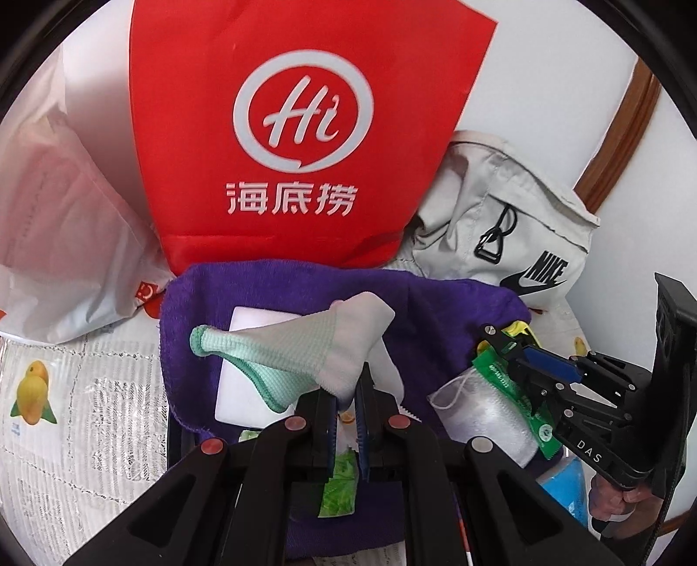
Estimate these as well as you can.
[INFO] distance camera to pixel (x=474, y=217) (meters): 0.24
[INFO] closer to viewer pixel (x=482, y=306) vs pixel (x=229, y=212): pixel (x=229, y=212)
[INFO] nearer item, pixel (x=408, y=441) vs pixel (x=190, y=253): pixel (x=408, y=441)
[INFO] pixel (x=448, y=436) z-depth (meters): 0.19
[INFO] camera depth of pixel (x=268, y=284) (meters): 0.21
